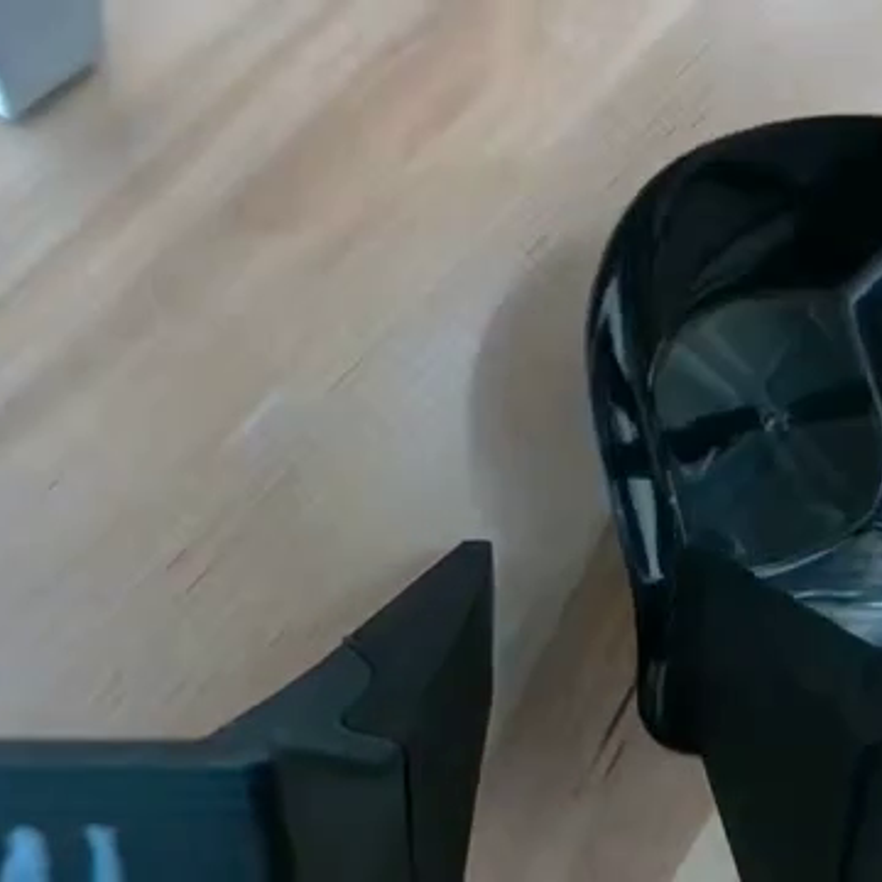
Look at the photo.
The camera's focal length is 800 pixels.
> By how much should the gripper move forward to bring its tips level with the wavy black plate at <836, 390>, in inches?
1.0 inches
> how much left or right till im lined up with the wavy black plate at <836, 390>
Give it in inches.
1.5 inches to the right
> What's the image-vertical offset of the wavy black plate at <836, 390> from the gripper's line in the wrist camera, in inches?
0.8 inches up
